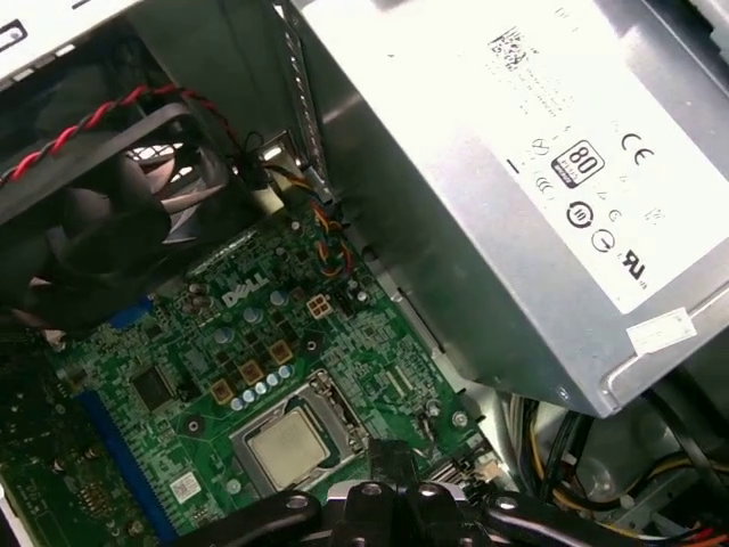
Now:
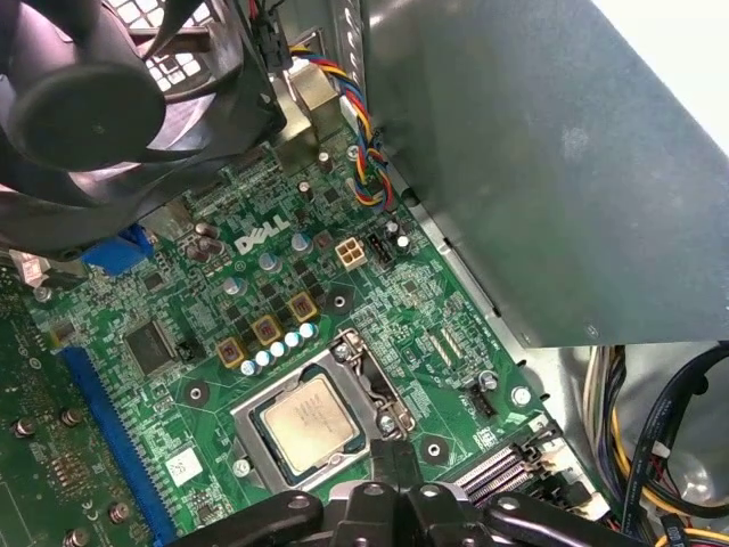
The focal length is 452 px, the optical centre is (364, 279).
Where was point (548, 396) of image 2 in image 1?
[484, 417]
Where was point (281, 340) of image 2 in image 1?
[264, 380]
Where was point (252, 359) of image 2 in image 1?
[240, 396]
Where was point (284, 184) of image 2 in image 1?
[262, 246]
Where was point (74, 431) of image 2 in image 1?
[95, 463]
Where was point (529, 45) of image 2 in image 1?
[425, 213]
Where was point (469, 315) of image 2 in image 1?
[418, 353]
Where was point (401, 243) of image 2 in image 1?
[360, 297]
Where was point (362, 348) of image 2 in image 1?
[330, 384]
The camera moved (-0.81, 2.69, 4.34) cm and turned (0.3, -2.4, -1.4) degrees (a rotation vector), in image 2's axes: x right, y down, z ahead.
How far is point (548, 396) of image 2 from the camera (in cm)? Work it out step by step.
In image 1: (484, 417)
Lens distortion: small
With the camera's turn undone = (484, 417) rotated by (-0.3, 2.4, 1.4) degrees = (501, 424)
Disparity in x = 501 - 548 = -47 px
Pixels from centre = 501 - 364 = 137 px
Depth = (focal length · move right - pixels from centre · move ahead) / disparity = (452 · (-0.81) - 137 · 4.34) / (-47) = (-366.12 - 594.58) / (-47) = -960.7 / (-47) = 20.4 cm
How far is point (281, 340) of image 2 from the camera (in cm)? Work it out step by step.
In image 1: (264, 380)
Lens distortion: small
With the camera's turn undone = (264, 380) rotated by (-0.3, 2.4, 1.4) degrees = (281, 379)
Disparity in y = 379 - 340 = 39 px
Pixels from centre = 379 - 279 = 100 px
Depth = (focal length · move down - pixels from centre · move ahead) / disparity = (452 · 2.69 - 100 · 4.34) / 39 = (1215.88 - 434) / 39 = 781.88 / 39 = 20.0 cm
